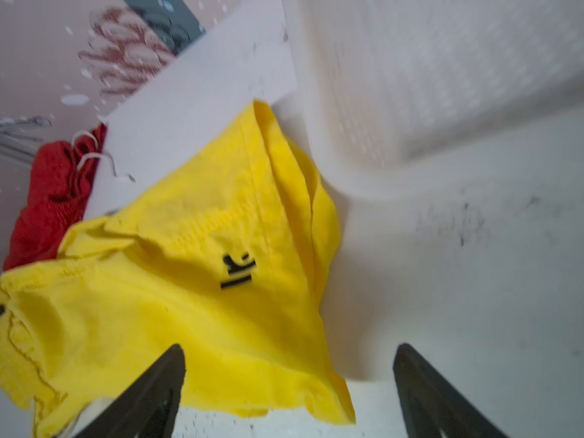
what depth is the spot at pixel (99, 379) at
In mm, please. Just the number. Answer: 245
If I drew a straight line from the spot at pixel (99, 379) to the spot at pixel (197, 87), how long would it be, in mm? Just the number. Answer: 387
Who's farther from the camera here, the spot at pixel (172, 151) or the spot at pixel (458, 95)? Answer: spot at pixel (172, 151)
